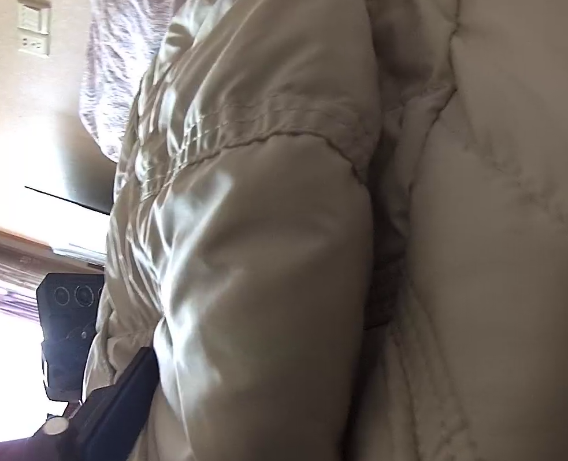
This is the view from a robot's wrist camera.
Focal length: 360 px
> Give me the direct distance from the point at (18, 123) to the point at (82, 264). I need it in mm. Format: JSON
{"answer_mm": 2609}
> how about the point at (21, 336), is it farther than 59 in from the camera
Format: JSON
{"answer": true}
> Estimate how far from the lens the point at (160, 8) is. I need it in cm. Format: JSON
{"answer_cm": 34.9}
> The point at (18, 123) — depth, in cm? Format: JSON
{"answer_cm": 90.0}
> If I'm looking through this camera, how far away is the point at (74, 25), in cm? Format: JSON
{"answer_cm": 54.4}
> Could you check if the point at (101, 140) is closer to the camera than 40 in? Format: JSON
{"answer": true}
